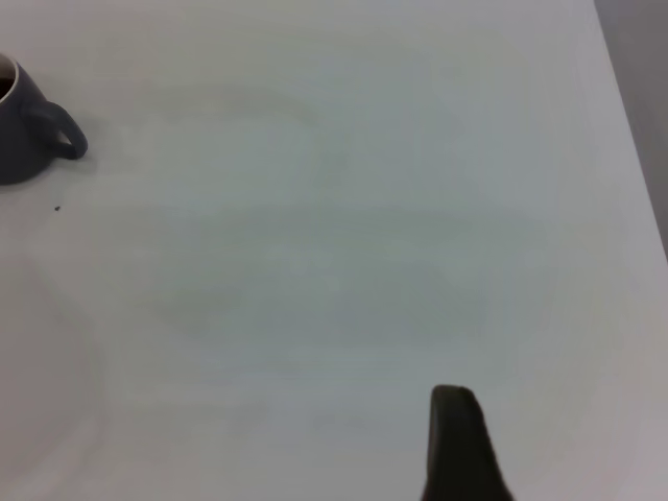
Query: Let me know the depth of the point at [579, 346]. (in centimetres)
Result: About 51.2 cm from the camera.
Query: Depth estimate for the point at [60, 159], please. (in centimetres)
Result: About 58.5 cm from the camera.
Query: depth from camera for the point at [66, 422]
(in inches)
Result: Looks like 18.5 in.
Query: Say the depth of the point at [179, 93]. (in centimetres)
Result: Roughly 62.8 cm from the viewpoint.
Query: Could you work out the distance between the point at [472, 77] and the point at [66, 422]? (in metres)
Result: I'd say 0.490 m.
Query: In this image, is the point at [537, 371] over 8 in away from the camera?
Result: Yes
